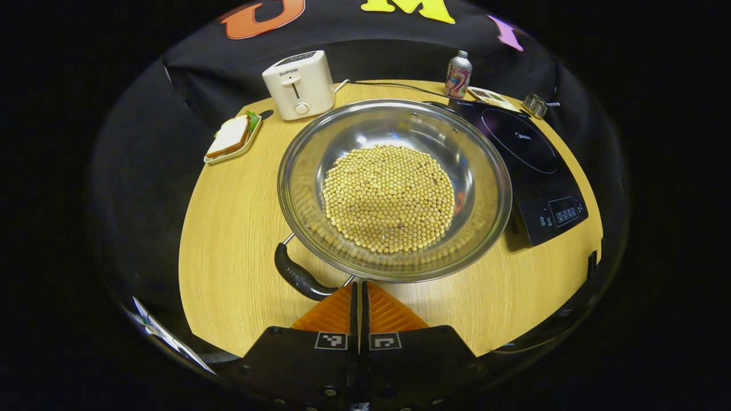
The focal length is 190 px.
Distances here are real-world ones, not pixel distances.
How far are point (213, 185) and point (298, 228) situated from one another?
0.922 ft

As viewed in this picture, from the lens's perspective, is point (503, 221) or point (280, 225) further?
point (280, 225)

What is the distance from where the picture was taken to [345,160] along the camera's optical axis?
0.27 m

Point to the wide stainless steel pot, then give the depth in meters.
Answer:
(394, 188), 0.241 meters

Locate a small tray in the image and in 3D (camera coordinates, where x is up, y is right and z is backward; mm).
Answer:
[241, 152], at (133, -253, -298)

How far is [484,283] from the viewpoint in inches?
6.92

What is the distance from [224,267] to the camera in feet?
0.67

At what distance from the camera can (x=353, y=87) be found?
41.3 centimetres

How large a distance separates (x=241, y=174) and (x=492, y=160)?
0.40 m

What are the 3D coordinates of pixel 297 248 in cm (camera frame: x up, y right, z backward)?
(-5.7, -8.5, -21.7)

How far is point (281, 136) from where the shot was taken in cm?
32.3

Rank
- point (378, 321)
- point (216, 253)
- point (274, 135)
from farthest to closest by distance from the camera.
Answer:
point (274, 135) → point (216, 253) → point (378, 321)

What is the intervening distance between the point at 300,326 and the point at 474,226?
0.19 metres

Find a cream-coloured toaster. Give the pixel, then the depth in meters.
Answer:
[298,84], 0.253 meters

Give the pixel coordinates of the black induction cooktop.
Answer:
(531, 165)

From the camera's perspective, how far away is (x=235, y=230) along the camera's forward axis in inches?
9.07

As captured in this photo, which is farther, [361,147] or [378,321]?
[361,147]

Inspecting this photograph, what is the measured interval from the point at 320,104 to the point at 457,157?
29.0cm

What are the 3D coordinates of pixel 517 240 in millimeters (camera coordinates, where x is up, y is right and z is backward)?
(-51, 215, -187)

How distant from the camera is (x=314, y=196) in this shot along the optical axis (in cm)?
22.7

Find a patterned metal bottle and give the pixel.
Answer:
(458, 75)

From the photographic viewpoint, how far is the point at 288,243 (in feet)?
0.72
